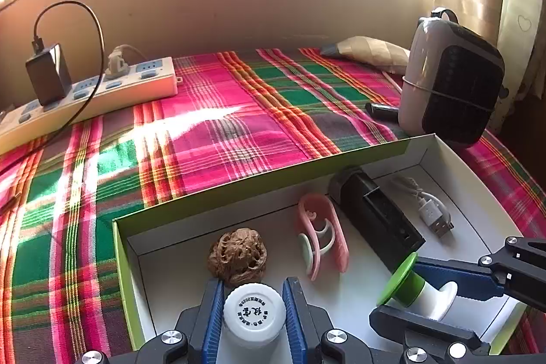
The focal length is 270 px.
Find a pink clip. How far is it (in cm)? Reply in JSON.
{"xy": [315, 207], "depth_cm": 14.9}
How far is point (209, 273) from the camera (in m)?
0.14
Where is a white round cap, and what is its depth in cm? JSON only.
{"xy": [253, 311], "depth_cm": 10.7}
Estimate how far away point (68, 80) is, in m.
0.24
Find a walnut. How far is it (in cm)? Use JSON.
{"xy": [238, 254], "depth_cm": 11.9}
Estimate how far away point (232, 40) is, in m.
0.41
